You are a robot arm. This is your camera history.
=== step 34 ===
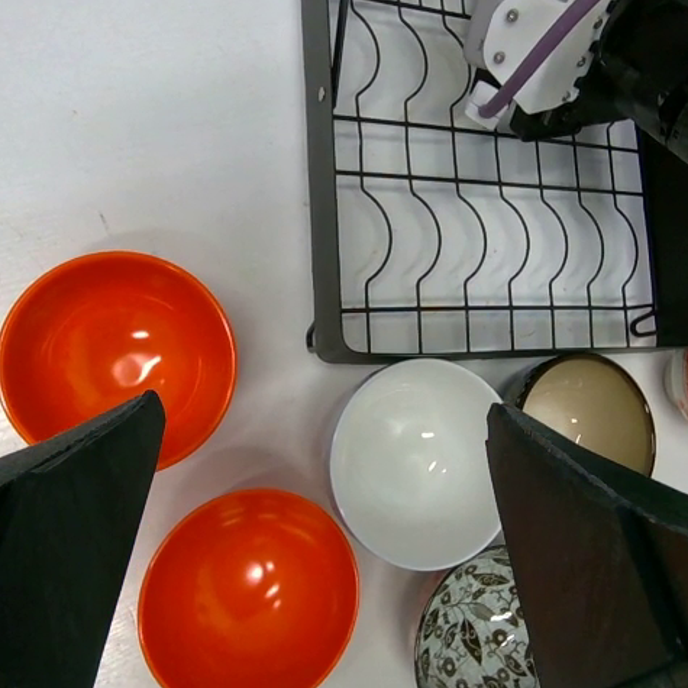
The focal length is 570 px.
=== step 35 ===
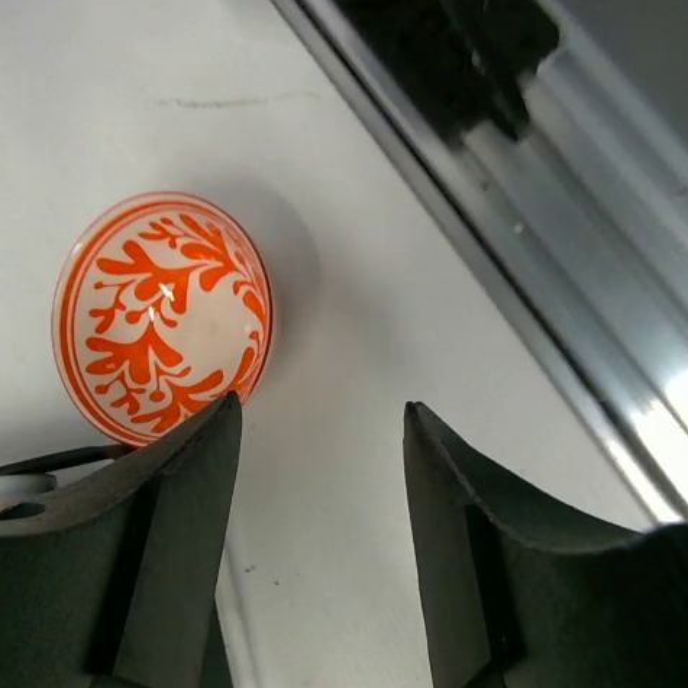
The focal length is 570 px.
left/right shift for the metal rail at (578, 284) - 10.9 centimeters right
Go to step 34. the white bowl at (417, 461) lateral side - right
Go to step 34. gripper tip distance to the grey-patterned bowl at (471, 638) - 30.2 centimeters
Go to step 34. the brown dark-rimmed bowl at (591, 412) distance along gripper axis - 14.1 centimeters
